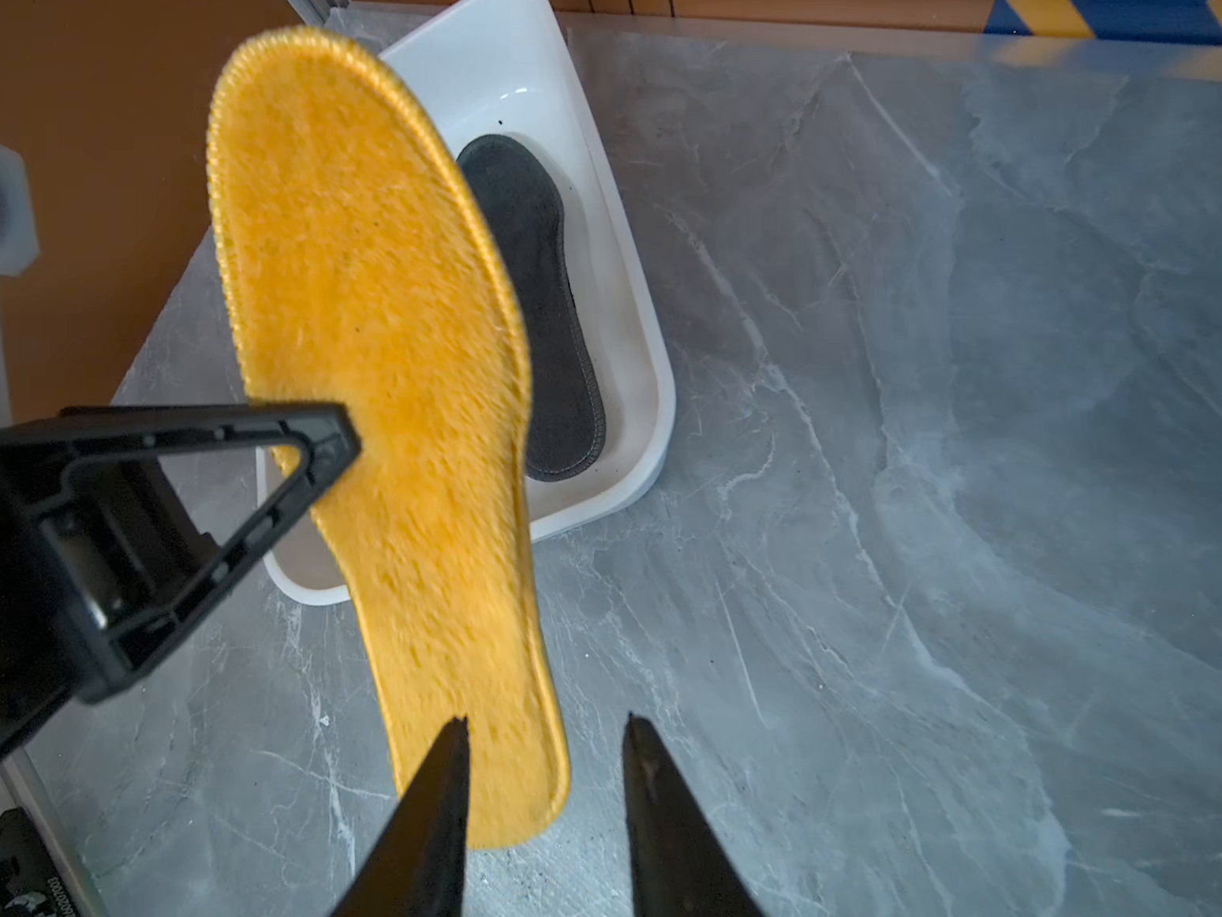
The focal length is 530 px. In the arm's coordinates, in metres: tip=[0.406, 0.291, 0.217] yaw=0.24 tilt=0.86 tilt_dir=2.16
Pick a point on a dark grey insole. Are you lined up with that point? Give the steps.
Dark grey insole: at (512, 186)
Spot straight below the gripper: (692, 680)
Error right in the image ≈ -0.097 m
Error up in the image ≈ 0.301 m
Image right, in the arm's axes = (cos(yaw), sin(yaw)) = (cos(0.24), sin(0.24)) = (0.971, 0.238)
Image up, in the arm's axes = (-sin(yaw), cos(yaw)) = (-0.238, 0.971)
Move = error right × image right + error up × image up = -0.097 × (0.971, 0.238) + 0.301 × (-0.238, 0.971) = (-0.166, 0.269) m
Target = tip + move = (0.406, 0.291) + (-0.166, 0.269) = (0.240, 0.560) m
Distance to move = √((-0.166)² + 0.269²) = 0.316 m
Lined up (within 0.02 m)? 0.316 ≥ 0.02, so no
